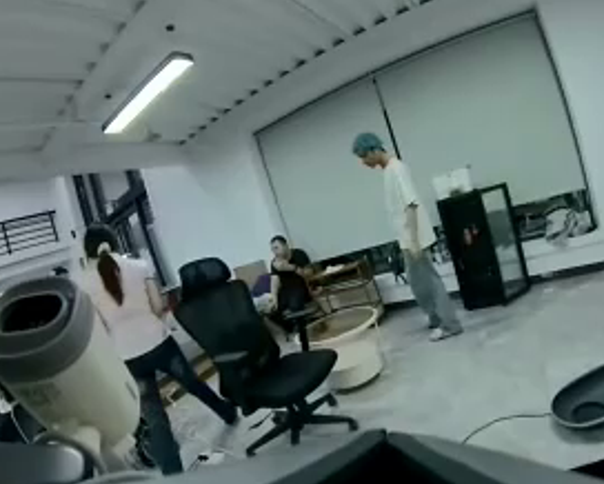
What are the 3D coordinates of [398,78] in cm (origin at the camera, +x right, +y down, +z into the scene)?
(94.0, -174.5, 327.5)

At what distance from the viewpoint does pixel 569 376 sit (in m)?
1.26

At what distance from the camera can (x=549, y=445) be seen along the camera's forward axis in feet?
3.12

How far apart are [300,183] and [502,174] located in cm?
234.6

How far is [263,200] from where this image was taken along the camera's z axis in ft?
14.21

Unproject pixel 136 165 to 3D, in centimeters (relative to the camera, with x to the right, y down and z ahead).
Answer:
(-211.8, -97.4, 426.2)

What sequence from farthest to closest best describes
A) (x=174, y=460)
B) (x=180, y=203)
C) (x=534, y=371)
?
(x=180, y=203) → (x=174, y=460) → (x=534, y=371)

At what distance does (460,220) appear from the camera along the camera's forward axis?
275.5 centimetres

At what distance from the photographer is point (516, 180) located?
2.76m

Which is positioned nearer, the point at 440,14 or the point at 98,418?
the point at 98,418

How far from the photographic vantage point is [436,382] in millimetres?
1823

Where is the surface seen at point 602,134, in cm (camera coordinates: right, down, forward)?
(257.8, -105.4, 215.2)

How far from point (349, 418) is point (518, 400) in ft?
3.01

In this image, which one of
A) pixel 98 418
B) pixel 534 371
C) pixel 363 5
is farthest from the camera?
pixel 363 5

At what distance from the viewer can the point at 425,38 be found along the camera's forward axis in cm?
289.2

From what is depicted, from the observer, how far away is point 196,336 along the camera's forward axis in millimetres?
1813

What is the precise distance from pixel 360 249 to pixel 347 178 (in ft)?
2.75

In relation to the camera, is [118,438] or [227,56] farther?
[227,56]

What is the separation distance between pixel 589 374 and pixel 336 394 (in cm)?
161.6

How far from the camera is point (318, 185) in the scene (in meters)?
4.04

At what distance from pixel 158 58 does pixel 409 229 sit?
2454mm

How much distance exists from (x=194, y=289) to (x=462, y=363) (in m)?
1.73

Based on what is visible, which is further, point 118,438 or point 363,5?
point 363,5
